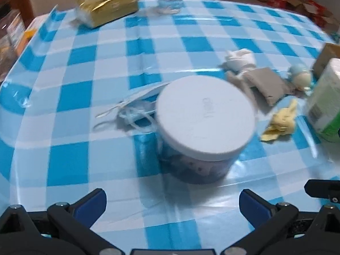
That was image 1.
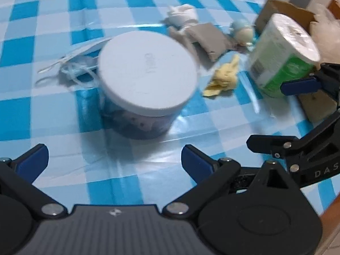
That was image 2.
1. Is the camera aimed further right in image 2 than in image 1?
Yes.
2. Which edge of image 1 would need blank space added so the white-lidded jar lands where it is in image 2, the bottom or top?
Bottom.
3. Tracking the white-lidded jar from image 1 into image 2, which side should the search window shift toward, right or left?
Left.
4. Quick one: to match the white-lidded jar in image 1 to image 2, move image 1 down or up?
Up.
